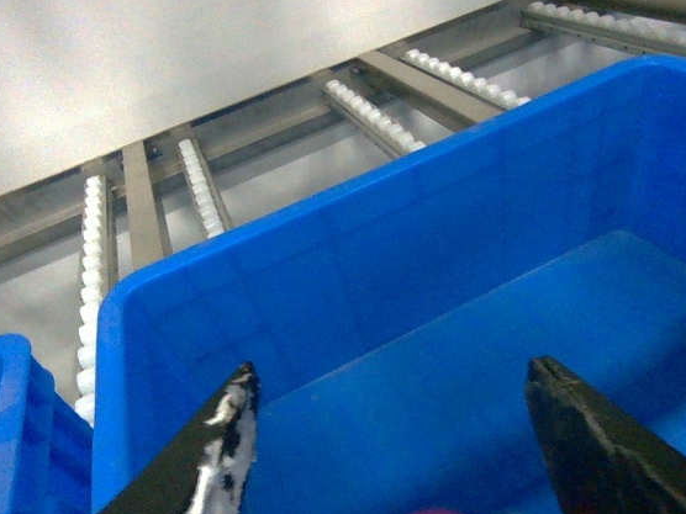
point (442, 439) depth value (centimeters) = 35.4
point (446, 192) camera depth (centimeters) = 35.3
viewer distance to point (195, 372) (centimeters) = 34.9
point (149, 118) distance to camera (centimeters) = 88.2
